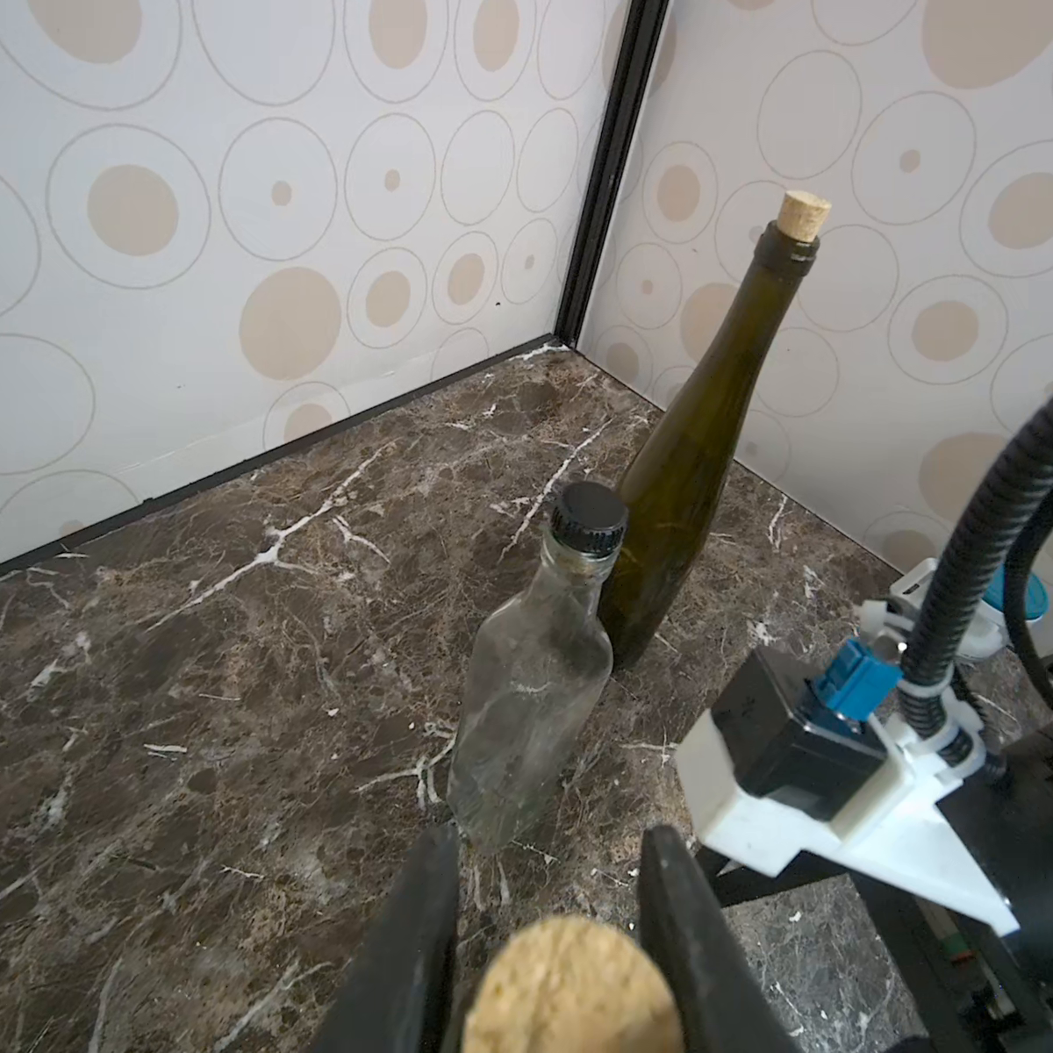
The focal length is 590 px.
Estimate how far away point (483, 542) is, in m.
0.559
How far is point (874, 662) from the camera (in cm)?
14.6
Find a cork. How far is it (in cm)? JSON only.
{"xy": [569, 990], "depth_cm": 6.4}
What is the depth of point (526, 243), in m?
0.741
